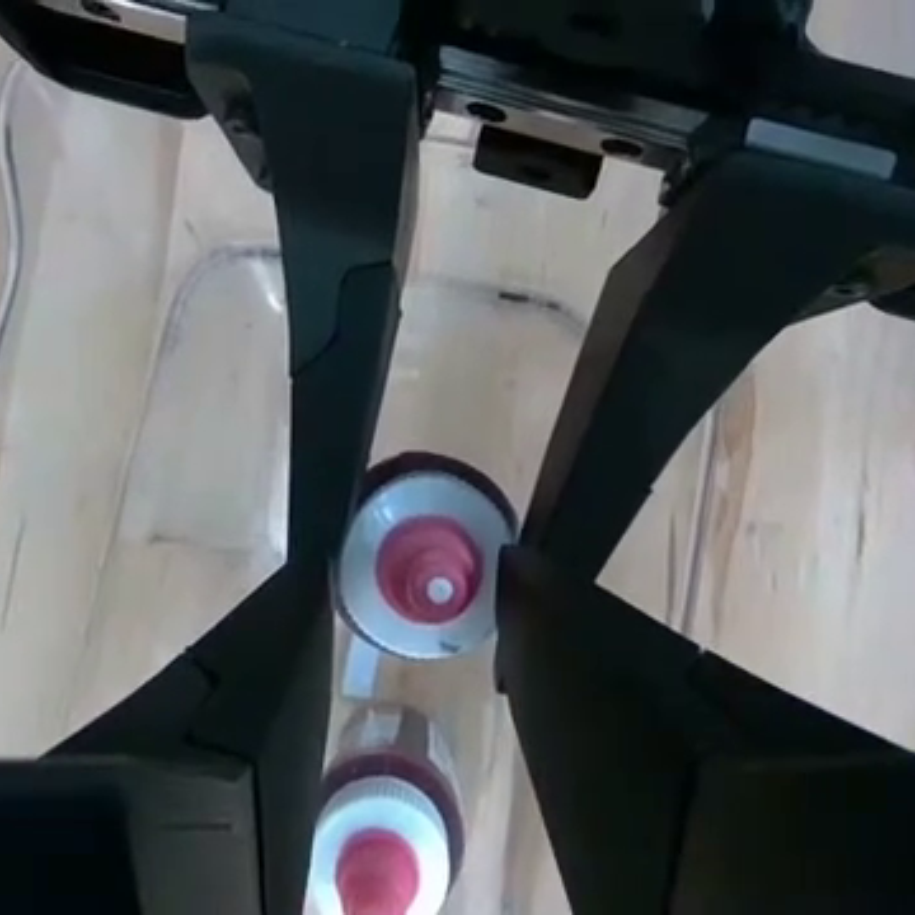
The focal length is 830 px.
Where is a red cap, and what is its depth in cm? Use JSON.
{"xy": [377, 867], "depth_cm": 14.8}
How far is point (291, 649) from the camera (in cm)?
7.6
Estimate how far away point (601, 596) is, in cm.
8.7
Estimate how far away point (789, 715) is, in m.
0.062
